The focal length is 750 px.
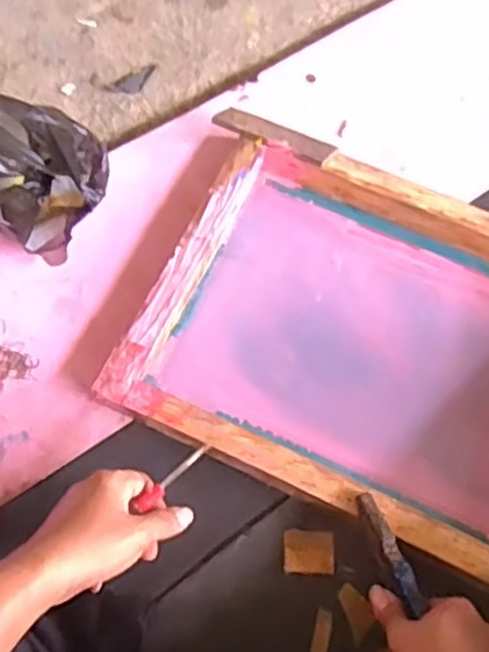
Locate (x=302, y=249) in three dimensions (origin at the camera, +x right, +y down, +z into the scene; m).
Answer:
(0.059, -0.079, 0.798)

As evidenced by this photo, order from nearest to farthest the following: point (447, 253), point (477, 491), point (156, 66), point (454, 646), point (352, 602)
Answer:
1. point (454, 646)
2. point (352, 602)
3. point (477, 491)
4. point (447, 253)
5. point (156, 66)

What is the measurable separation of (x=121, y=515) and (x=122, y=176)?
1.329 feet

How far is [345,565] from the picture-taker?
2.188 ft

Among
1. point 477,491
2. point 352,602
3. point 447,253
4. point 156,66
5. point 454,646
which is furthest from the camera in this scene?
point 156,66

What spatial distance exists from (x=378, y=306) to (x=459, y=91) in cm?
31.3

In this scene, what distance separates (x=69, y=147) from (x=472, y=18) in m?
0.556

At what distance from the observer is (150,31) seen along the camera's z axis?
0.924m

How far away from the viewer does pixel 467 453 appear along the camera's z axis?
2.392ft

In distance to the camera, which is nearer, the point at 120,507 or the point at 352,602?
the point at 120,507

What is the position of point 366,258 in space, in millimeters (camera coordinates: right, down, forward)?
(125, -69, 803)

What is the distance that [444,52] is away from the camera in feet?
3.069

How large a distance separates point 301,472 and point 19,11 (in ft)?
2.166

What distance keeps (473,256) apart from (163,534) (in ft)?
1.458

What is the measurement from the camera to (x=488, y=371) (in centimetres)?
75.9

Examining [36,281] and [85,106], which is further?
[85,106]

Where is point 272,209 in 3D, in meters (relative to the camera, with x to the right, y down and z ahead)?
(0.028, -0.122, 0.812)

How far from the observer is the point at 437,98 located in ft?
2.988

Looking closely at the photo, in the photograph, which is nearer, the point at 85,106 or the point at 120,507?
the point at 120,507

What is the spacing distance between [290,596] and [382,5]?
0.715 metres

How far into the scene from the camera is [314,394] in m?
0.736

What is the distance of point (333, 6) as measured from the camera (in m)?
0.967

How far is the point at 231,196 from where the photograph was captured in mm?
782
